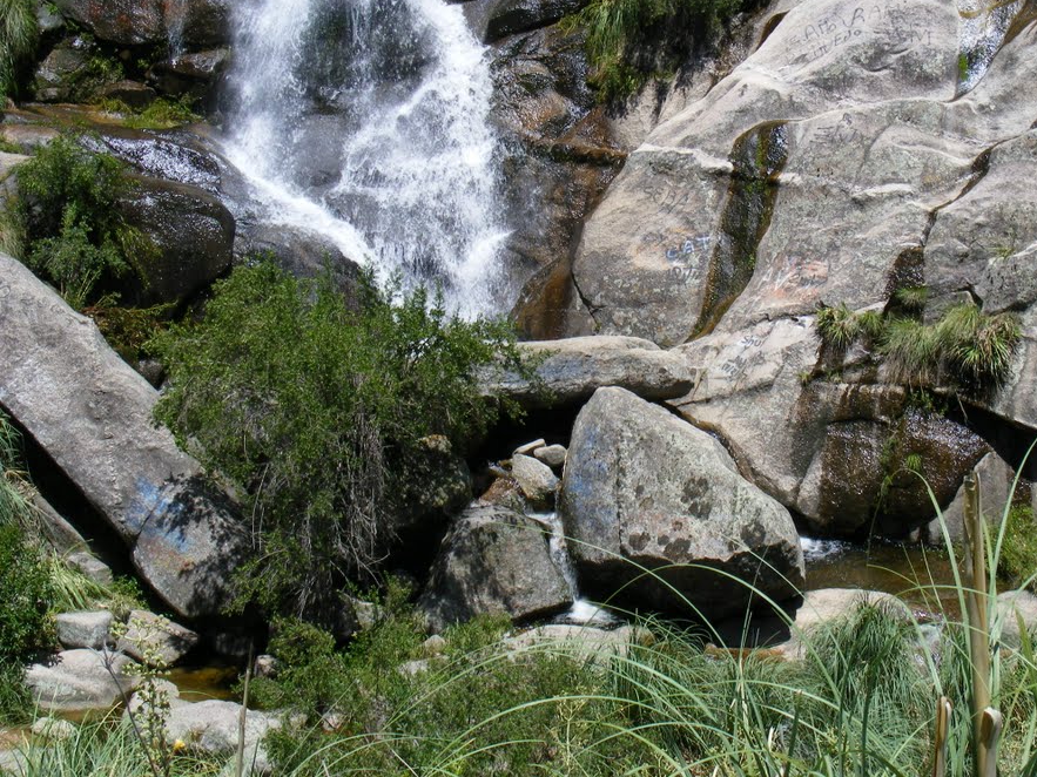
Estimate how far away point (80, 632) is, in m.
6.86
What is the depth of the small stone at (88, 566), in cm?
773.0
